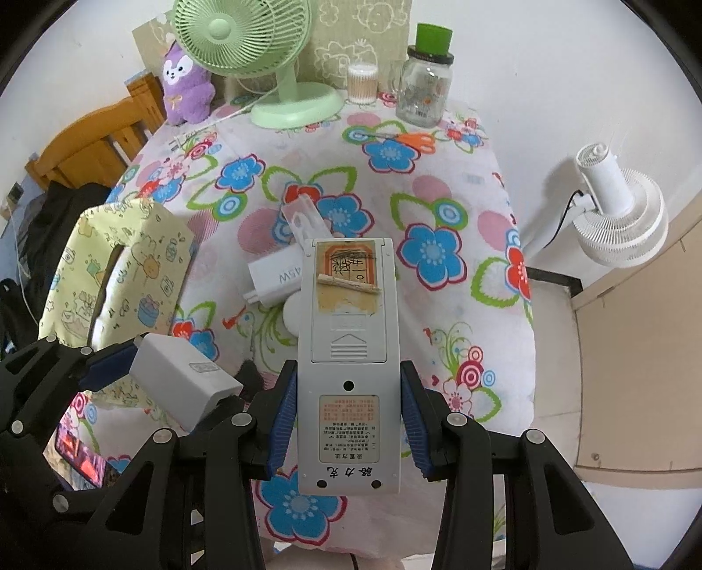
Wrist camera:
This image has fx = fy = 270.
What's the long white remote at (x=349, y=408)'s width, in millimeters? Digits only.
43
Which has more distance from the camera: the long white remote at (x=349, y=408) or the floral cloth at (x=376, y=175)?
floral cloth
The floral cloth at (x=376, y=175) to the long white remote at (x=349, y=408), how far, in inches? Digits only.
12.3
